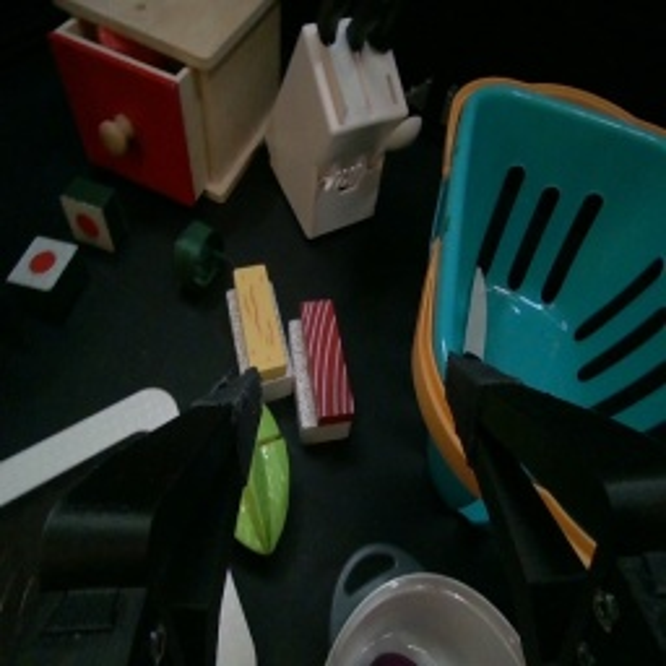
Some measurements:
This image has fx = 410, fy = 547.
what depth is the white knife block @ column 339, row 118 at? Around 297 millimeters.
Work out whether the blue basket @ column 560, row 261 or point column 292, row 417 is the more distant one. The blue basket @ column 560, row 261.
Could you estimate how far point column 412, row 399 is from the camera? Around 321 millimeters.
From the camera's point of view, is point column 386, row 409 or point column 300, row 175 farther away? Point column 300, row 175.
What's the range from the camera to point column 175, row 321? Around 330 millimeters.
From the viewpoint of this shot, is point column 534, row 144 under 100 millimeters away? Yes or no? No.
